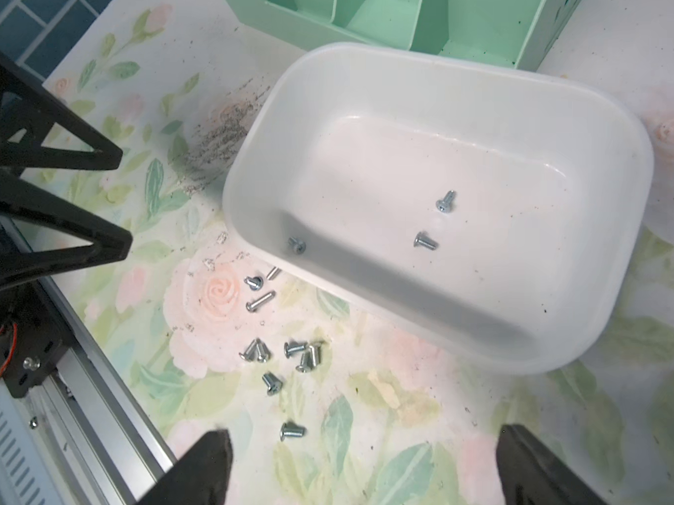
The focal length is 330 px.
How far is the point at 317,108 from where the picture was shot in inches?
11.56

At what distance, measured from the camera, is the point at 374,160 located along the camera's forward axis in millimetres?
289

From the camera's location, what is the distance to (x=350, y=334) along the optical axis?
258 millimetres

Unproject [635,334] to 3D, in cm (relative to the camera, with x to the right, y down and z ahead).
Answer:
(18.8, 4.8, 20.1)

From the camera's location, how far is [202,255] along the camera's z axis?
0.320m

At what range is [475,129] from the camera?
0.253m

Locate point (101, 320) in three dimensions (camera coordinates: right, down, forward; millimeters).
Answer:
(-228, 62, 337)

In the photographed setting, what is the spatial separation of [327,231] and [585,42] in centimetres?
25.5

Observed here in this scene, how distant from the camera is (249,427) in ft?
0.863

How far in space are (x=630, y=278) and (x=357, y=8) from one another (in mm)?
301

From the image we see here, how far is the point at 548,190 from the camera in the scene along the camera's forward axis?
9.35 inches

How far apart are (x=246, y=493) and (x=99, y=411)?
160 mm

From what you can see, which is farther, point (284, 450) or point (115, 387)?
point (115, 387)

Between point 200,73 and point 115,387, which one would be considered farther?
point 200,73

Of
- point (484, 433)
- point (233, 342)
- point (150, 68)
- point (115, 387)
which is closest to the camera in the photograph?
point (484, 433)

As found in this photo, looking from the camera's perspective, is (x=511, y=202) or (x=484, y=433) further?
(x=511, y=202)

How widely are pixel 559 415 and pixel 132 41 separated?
0.594m

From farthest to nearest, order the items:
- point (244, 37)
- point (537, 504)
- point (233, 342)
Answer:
point (244, 37) > point (233, 342) > point (537, 504)

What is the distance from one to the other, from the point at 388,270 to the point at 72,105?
1.556ft

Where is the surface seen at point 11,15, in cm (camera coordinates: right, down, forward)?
(-46.4, -31.8, 49.9)

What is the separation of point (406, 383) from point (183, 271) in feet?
0.731

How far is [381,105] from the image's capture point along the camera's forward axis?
28.8 centimetres

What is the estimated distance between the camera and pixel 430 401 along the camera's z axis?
0.750ft
